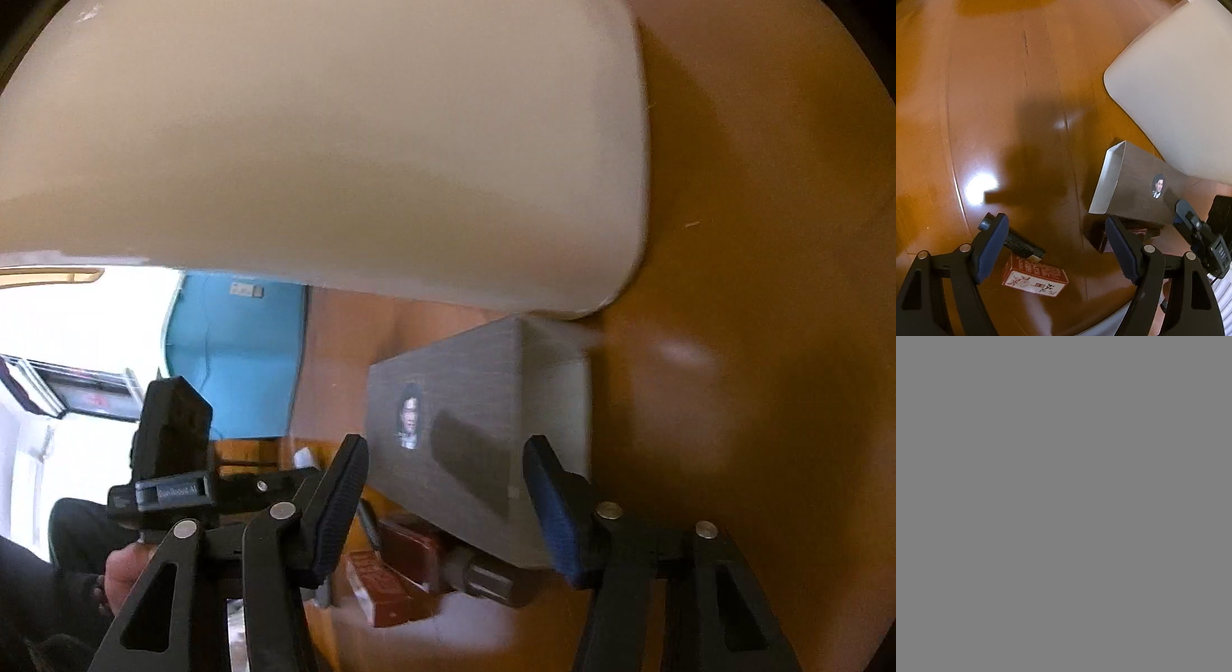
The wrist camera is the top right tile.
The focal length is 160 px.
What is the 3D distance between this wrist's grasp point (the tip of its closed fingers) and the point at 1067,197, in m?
0.056

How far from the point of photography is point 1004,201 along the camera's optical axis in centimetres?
16.4

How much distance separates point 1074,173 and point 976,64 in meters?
0.184

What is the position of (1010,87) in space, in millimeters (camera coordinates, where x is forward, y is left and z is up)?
(156, 60, 93)

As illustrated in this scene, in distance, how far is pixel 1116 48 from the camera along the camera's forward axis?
0.189 metres

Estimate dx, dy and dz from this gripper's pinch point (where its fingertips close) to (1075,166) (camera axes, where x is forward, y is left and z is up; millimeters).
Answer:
(55, -21, 42)

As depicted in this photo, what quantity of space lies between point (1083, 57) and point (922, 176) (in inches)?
10.08

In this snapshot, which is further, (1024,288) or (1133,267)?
(1024,288)

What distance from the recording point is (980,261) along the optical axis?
60mm

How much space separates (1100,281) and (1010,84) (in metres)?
0.318

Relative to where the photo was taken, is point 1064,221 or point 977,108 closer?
point 977,108

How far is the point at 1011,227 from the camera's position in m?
0.168

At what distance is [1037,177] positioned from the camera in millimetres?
173

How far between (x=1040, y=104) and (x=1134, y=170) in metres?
0.125

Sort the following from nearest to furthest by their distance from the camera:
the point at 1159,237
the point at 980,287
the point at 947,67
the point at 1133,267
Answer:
the point at 1133,267, the point at 947,67, the point at 980,287, the point at 1159,237

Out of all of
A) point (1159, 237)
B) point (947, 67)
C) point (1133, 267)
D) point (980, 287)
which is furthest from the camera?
point (1159, 237)

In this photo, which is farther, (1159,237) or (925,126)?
(1159,237)

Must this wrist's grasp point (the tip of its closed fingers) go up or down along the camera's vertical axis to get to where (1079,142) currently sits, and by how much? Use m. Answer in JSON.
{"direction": "up", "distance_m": 0.069}

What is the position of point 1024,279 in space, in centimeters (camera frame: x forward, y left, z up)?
(13.7, 4.1, -12.0)

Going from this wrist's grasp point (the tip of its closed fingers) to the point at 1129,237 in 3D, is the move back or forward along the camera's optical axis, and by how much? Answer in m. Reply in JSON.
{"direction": "back", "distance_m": 0.046}

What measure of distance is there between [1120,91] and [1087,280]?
272 mm

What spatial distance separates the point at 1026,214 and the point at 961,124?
128 millimetres

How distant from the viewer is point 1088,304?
0.214 metres

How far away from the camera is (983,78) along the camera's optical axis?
5.75 inches

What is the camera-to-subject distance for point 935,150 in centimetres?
13.7

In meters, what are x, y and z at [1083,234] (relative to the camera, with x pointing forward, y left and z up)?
(0.194, -0.026, -0.086)

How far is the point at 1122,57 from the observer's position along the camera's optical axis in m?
0.129
